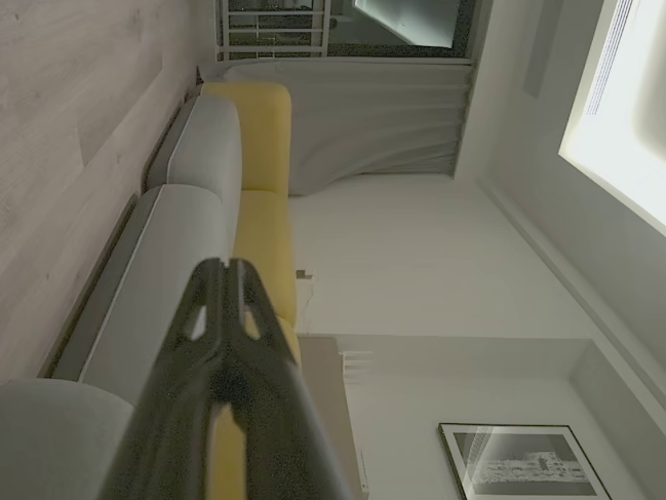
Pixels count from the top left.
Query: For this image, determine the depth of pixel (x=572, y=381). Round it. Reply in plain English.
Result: It's about 10 ft away.
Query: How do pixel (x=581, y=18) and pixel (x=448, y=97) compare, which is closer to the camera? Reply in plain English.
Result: Pixel (x=581, y=18) is closer.
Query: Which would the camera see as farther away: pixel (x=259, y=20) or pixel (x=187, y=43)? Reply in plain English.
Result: pixel (x=259, y=20)
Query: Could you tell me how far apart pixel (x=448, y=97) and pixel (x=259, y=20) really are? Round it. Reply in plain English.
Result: About 5 ft apart.
